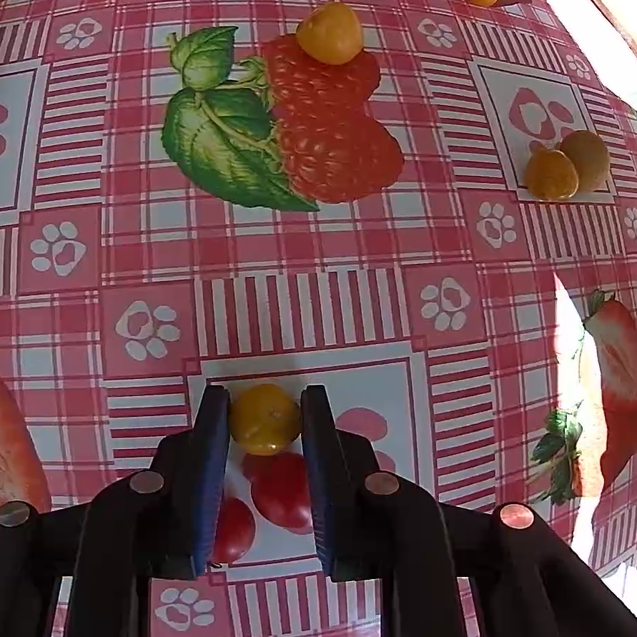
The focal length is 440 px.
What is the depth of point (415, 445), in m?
0.13
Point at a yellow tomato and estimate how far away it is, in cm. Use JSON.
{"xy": [262, 415], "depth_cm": 11.6}
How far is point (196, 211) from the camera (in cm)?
13.7
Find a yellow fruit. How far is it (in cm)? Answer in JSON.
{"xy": [330, 33], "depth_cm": 13.7}
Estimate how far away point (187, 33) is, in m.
0.15
